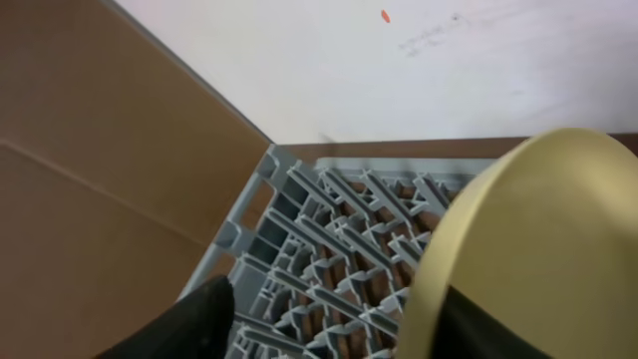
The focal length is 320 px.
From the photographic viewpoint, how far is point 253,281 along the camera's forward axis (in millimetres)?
386

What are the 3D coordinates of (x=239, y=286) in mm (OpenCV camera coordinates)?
(-95, 123, 374)

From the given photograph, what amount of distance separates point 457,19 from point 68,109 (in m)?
0.449

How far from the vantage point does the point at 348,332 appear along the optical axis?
0.295 metres

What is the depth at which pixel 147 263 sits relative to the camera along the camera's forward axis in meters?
0.474

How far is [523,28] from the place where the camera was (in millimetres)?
225

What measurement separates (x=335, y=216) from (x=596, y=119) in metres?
0.257

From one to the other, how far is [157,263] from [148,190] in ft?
0.364

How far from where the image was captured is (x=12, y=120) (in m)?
0.367

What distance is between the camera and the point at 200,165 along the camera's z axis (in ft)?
1.711

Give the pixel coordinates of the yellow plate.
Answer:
(528, 248)

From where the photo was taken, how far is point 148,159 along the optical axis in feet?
1.529

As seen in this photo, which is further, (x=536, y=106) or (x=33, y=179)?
(x=33, y=179)

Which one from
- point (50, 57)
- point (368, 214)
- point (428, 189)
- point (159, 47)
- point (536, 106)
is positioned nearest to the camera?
point (428, 189)

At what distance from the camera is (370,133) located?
43.0cm

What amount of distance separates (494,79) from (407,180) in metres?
0.125

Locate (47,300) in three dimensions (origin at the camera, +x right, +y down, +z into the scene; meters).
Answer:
(-0.341, 0.150, 0.399)

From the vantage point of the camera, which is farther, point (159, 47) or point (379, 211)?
point (159, 47)
